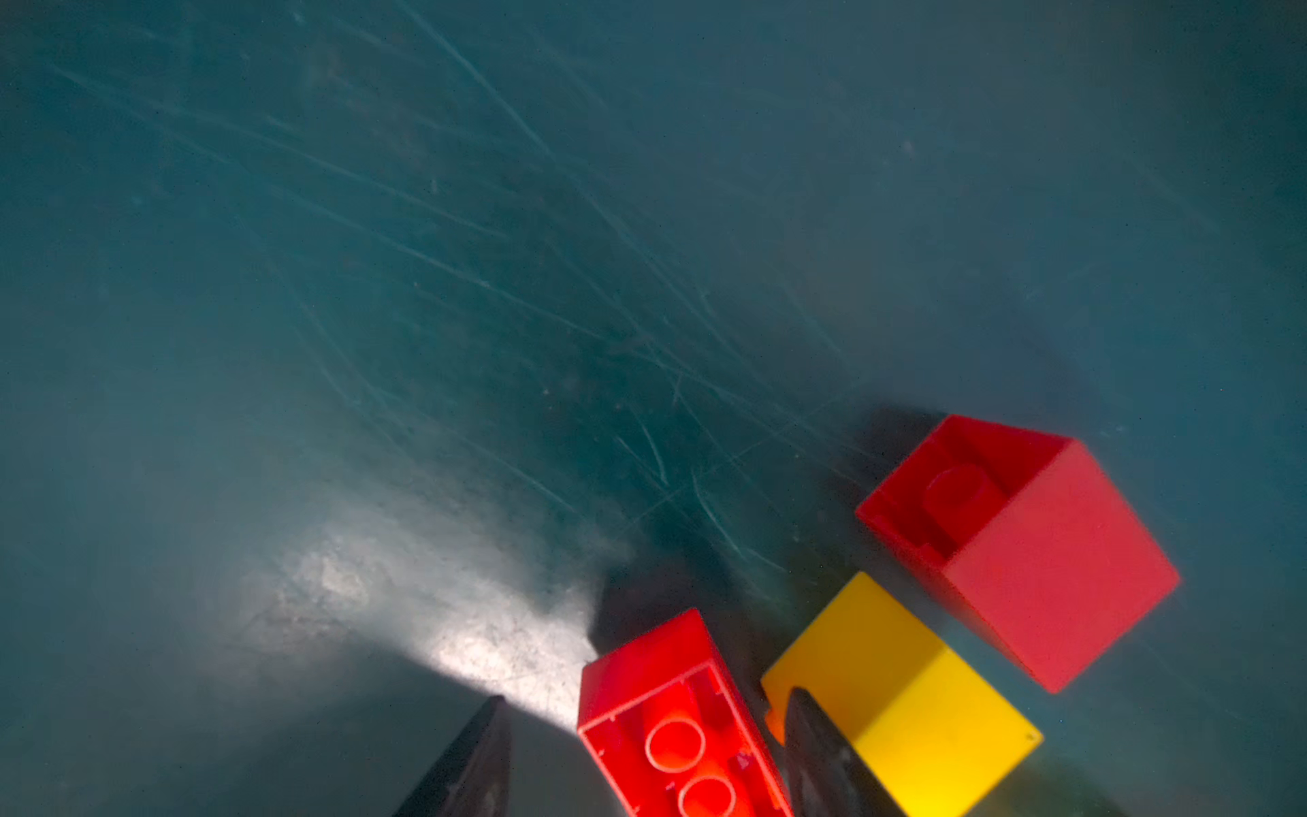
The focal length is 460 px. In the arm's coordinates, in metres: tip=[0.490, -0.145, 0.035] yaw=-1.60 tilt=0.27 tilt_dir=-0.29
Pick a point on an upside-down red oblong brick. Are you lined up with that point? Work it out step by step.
Upside-down red oblong brick: pixel (679, 722)
Going straight down, the gripper lands at: (641, 684)
Error right in the image ≈ 0.008 m
Error up in the image ≈ -0.008 m
Image right, in the arm's axes = (cos(yaw), sin(yaw)) = (cos(-1.60), sin(-1.60)) = (-0.029, -1.000)
Image up, in the arm's axes = (-sin(yaw), cos(yaw)) = (1.000, -0.029)
Move = error right × image right + error up × image up = 0.008 × (-0.029, -1.000) + (-0.008) × (1.000, -0.029) = (-0.008, -0.008) m
New position = tip + move = (0.490, -0.145) + (-0.008, -0.008) = (0.482, -0.153) m
Distance to move = √((-0.008)² + (-0.008)²) = 0.011 m
Lined up (within 0.02 m)? 0.011 < 0.02, so yes
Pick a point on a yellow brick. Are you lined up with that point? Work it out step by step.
Yellow brick: pixel (899, 693)
Going straight down, the gripper lands at: (641, 684)
Error right in the image ≈ 0.049 m
Error up in the image ≈ 0.007 m
Image right, in the arm's axes = (cos(yaw), sin(yaw)) = (cos(-1.60), sin(-1.60)) = (-0.029, -1.000)
Image up, in the arm's axes = (-sin(yaw), cos(yaw)) = (1.000, -0.029)
Move = error right × image right + error up × image up = 0.049 × (-0.029, -1.000) + 0.007 × (1.000, -0.029) = (0.006, -0.049) m
New position = tip + move = (0.490, -0.145) + (0.006, -0.049) = (0.496, -0.194) m
Distance to move = √(0.006² + (-0.049)²) = 0.049 m
Lined up (within 0.02 m)? 0.049 ≥ 0.02, so no
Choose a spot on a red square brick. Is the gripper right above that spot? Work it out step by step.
Red square brick: pixel (1025, 545)
Going straight down, the gripper lands at: (641, 684)
Error right in the image ≈ 0.067 m
Error up in the image ≈ 0.035 m
Image right, in the arm's axes = (cos(yaw), sin(yaw)) = (cos(-1.60), sin(-1.60)) = (-0.029, -1.000)
Image up, in the arm's axes = (-sin(yaw), cos(yaw)) = (1.000, -0.029)
Move = error right × image right + error up × image up = 0.067 × (-0.029, -1.000) + 0.035 × (1.000, -0.029) = (0.033, -0.068) m
New position = tip + move = (0.490, -0.145) + (0.033, -0.068) = (0.523, -0.213) m
Distance to move = √(0.033² + (-0.068)²) = 0.076 m
Lined up (within 0.02 m)? 0.076 ≥ 0.02, so no
